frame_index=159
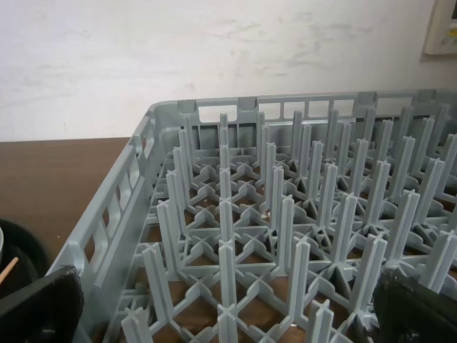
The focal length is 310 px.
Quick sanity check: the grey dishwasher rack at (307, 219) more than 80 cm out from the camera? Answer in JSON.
{"value": false}
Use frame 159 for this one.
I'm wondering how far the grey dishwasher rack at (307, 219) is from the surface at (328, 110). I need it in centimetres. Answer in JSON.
{"value_cm": 25.8}
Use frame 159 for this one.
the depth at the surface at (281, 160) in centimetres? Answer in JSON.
{"value_cm": 50.0}
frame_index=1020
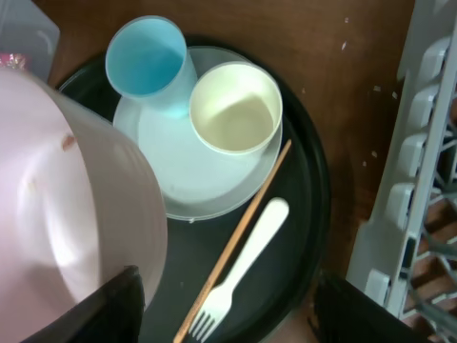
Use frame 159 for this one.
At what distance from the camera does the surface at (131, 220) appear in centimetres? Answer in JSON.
{"value_cm": 32.1}
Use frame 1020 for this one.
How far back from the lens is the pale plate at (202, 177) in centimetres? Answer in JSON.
{"value_cm": 33.8}
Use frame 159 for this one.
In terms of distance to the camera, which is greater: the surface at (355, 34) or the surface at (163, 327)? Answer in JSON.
{"value": "surface at (355, 34)"}
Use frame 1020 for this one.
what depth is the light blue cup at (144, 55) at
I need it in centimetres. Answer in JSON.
{"value_cm": 30.9}
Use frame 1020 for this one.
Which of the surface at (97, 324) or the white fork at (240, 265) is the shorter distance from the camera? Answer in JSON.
{"value": "surface at (97, 324)"}
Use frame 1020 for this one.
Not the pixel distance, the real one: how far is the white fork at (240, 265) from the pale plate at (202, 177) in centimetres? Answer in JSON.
{"value_cm": 10.1}
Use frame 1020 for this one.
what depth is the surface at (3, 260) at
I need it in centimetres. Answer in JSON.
{"value_cm": 14.9}
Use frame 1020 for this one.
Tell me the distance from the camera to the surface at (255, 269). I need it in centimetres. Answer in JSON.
{"value_cm": 31.4}
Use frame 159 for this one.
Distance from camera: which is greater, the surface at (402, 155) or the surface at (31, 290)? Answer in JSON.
{"value": "surface at (402, 155)"}
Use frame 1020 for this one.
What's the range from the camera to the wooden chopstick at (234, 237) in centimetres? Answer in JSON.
{"value_cm": 31.8}
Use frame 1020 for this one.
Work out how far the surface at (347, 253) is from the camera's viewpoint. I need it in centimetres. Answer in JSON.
{"value_cm": 30.7}
